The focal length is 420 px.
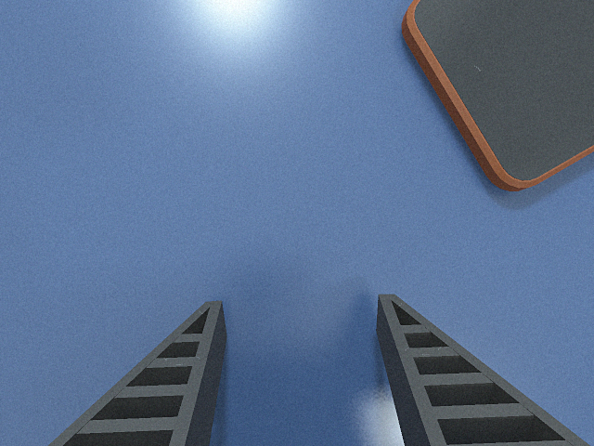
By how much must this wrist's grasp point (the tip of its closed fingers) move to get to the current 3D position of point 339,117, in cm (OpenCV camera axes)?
(1.3, -6.1, 1.7)

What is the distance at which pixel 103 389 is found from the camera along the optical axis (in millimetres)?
119

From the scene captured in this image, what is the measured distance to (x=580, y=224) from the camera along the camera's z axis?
13.9 cm

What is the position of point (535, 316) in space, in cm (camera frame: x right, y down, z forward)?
(7.6, 2.9, 13.3)

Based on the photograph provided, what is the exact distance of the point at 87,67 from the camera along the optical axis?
13.2 centimetres

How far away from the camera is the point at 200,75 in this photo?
134 millimetres

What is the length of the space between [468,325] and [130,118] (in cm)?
12.3

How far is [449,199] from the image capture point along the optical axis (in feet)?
0.447

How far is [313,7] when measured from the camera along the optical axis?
0.141 m

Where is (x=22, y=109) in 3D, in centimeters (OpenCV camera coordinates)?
(-8.3, -3.4, 12.8)

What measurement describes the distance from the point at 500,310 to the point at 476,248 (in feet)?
0.068

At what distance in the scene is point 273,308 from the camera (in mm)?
126

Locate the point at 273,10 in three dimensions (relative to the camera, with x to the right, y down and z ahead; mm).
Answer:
(-8, -70, 140)

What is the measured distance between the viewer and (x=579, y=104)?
13.6 cm

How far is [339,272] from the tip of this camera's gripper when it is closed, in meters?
0.019

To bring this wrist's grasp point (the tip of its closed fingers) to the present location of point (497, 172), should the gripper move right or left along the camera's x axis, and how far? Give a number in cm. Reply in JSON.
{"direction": "right", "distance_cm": 6.1}

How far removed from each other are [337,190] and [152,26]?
7.9 centimetres

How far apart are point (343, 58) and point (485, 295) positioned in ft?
0.292

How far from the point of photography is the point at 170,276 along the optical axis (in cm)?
12.5

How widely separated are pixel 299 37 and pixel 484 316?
10.8 cm

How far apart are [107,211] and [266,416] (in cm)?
7.6
